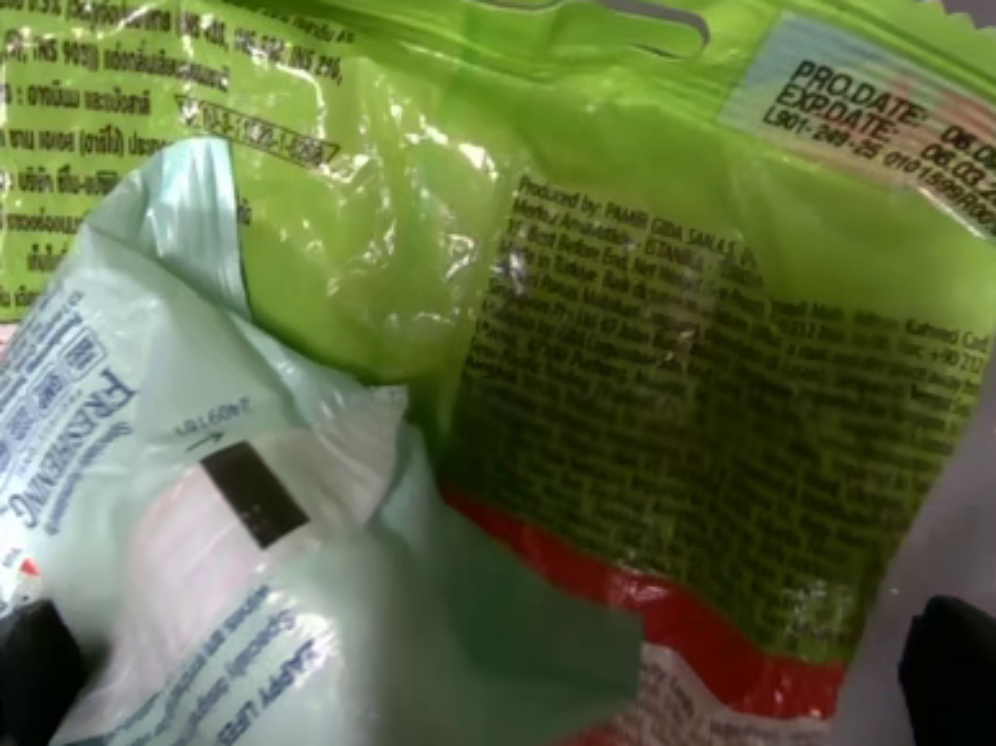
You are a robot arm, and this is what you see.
Query: Lateral shift needed to align the end effector with the bright green packet?
Result: Right by 0.021 metres
Query: up or down, tool frame, gripper line to the bright green packet, how far
Result: Up by 0.046 metres
Query: Given the gripper's current pointing direction, how far ahead of the fingertips is the bright green packet?
Result: 0.025 metres
